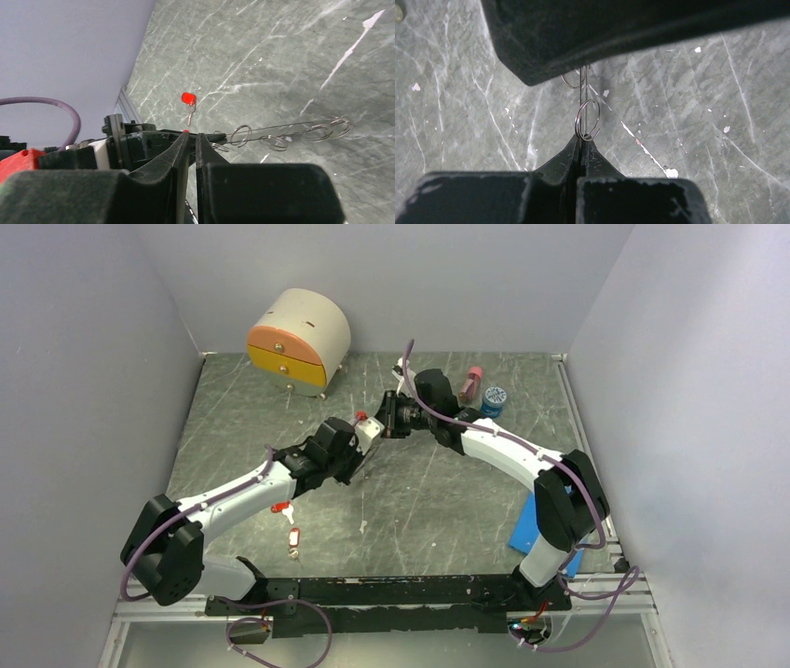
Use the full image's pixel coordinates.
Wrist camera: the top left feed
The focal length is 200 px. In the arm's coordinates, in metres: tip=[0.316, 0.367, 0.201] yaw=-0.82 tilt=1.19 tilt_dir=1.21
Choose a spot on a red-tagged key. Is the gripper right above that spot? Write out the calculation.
Red-tagged key: at (189, 99)
Where the gripper would land: (299, 135)
Gap right in the image ≈ -0.226 m
Gap up in the image ≈ 0.077 m
Image right, in the arm's axes = (cos(yaw), sin(yaw)) = (cos(-0.82), sin(-0.82)) = (0.682, -0.731)
Image up, in the arm's axes = (-sin(yaw), cos(yaw)) = (0.731, 0.682)
Move = gap right * image right + gap up * image up = -0.226 * (0.682, -0.731) + 0.077 * (0.731, 0.682) = (-0.098, 0.218) m
New position = tip + move = (0.316, 0.367) + (-0.098, 0.218) = (0.218, 0.585) m
Length of the move = sqrt((-0.098)^2 + 0.218^2) = 0.239 m
Lined up (within 0.02 m)? 0.239 >= 0.02, so no
